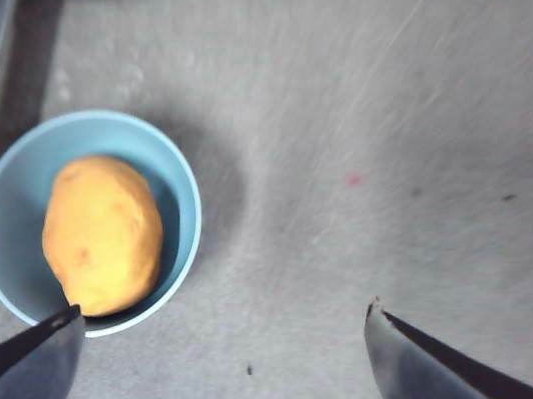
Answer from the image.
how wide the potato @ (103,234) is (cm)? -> ~6.6 cm
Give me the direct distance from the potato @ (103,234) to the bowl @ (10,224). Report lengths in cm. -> ~6.6 cm
